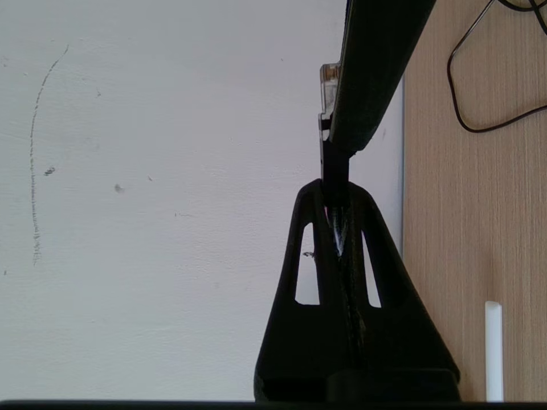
Of pixel (21,154) and pixel (454,48), the one with the larger depth is pixel (454,48).
From the viewpoint of this photo, pixel (3,232) is 27.6 cm away.
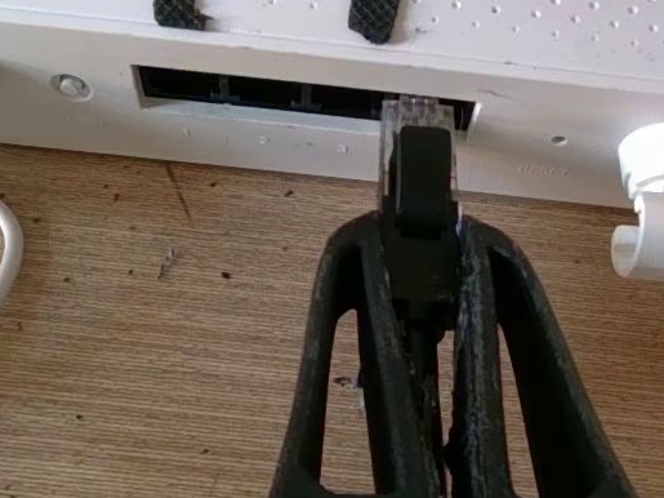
From the viewpoint of this photo, pixel (450,61) is 13.0 cm away.
